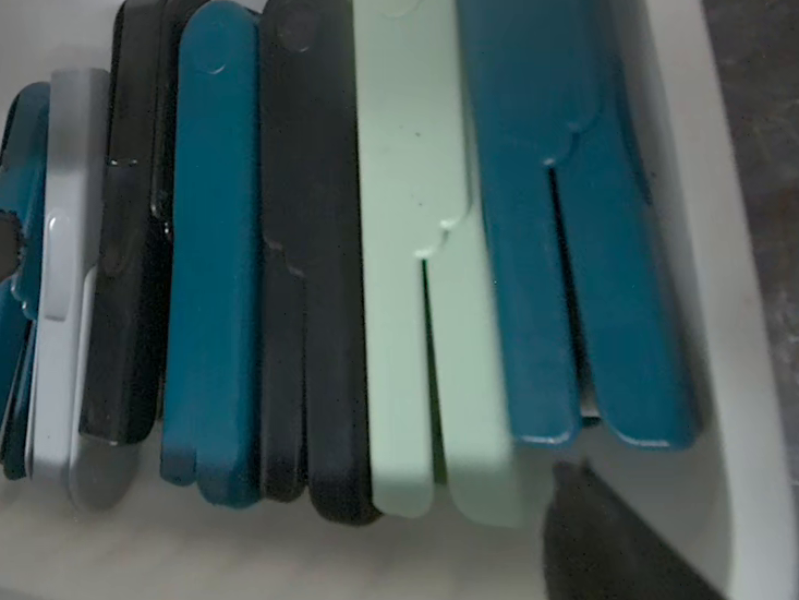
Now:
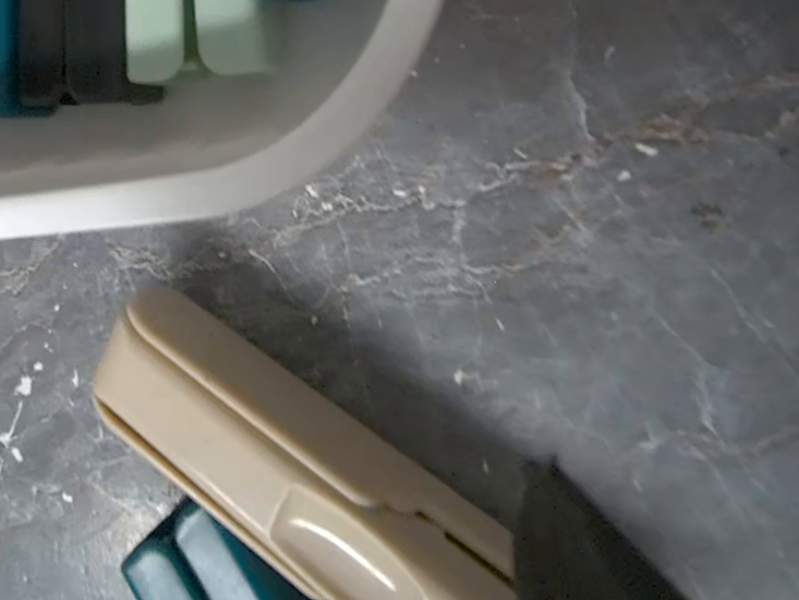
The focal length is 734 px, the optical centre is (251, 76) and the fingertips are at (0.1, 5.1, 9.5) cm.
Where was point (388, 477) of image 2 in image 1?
out of view
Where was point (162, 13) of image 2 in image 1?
[410, 441]
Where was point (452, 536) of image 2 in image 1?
out of view
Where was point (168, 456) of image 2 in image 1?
out of view
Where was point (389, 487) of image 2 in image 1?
out of view
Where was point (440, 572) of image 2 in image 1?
out of view
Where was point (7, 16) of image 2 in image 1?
[248, 406]
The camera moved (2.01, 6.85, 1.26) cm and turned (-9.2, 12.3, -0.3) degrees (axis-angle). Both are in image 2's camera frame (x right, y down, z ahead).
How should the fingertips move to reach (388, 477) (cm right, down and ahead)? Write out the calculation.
In image 1: out of view, so can't triangulate
Estimated depth ≈ 17.0 cm
Right of the camera ≈ 3.2 cm
Down from the camera ≈ 8.7 cm
Offset = (right, down, depth) − fingertips = (3.2, 8.7, 17.0) − (0.1, 5.1, 9.5) = (3.1, 3.6, 7.5) cm
Is that point where the fingertips would close? no
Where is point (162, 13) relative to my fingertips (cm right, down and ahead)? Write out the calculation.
In image 1: (410, 441)
Lens distortion: small, but non-square pixels can throw off triangulation
Estimated depth ≈ 18.0 cm
Right of the camera = (x − centre x) × depth / focal length = (162 − 251) × 18.0 / 734 = -2.2 cm
Down from the camera = (y − centre y) × depth / focal length = (13 − 76) × 18.0 / 734 = -1.5 cm
Offset = (right, down, depth) − fingertips = (-2.2, -1.5, 18.0) − (0.1, 5.1, 9.5) = (-2.3, -6.6, 8.5) cm
Is that point where the fingertips would close? no
